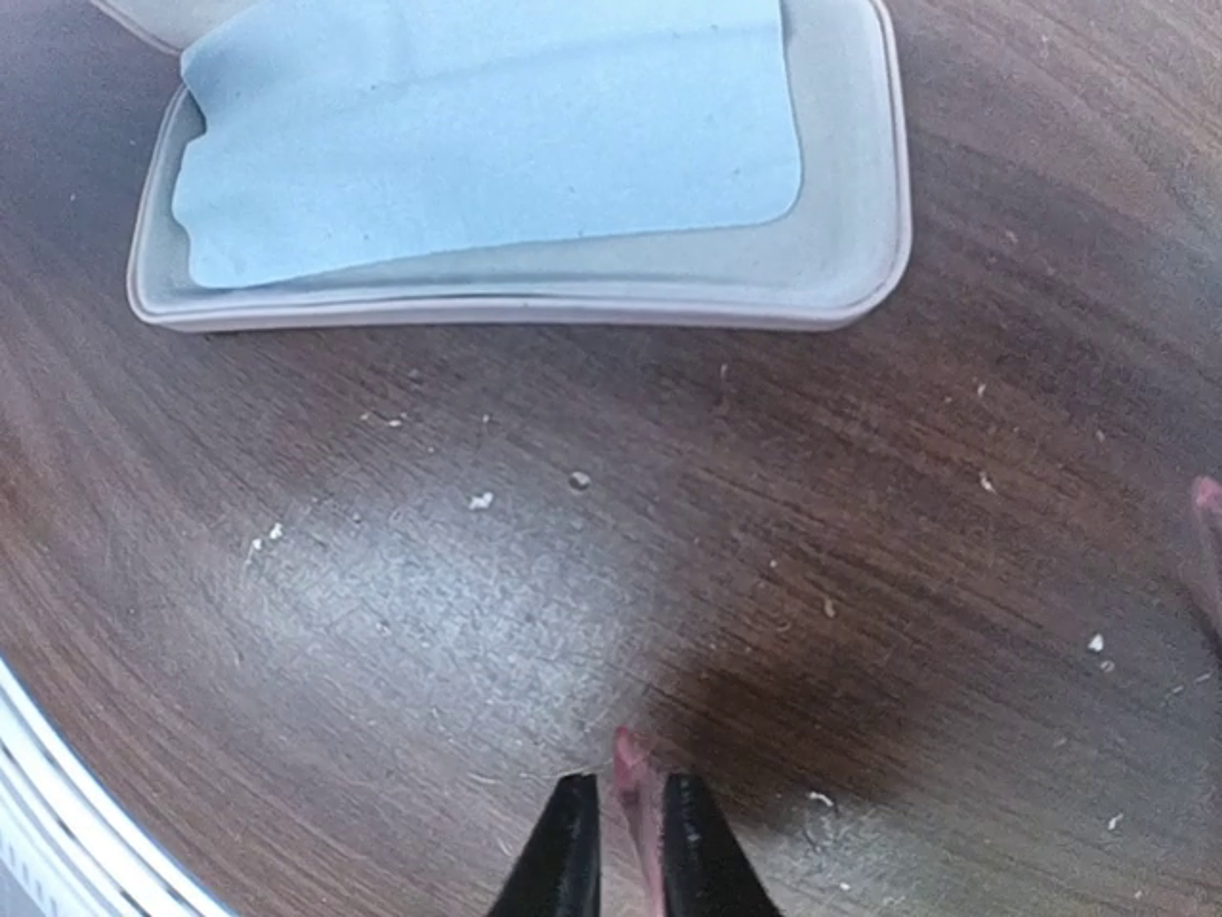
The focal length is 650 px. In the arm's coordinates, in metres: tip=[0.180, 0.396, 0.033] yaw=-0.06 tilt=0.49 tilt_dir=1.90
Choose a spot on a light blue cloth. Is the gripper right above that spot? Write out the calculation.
Light blue cloth: pixel (384, 128)
Spot straight below the gripper: (652, 750)
Offset right in the image ~ -0.047 m
Offset up in the image ~ 0.120 m
Image right, in the arm's axes = (cos(yaw), sin(yaw)) = (cos(-0.06), sin(-0.06)) = (0.998, -0.060)
Image up, in the arm's axes = (-sin(yaw), cos(yaw)) = (0.060, 0.998)
Move = offset right * image right + offset up * image up = -0.047 * (0.998, -0.060) + 0.120 * (0.060, 0.998) = (-0.040, 0.123) m
New position = tip + move = (0.180, 0.396) + (-0.040, 0.123) = (0.140, 0.519) m
Length of the move = sqrt((-0.040)**2 + 0.123**2) = 0.129 m
Lined up (within 0.02 m)? 0.129 >= 0.02, so no
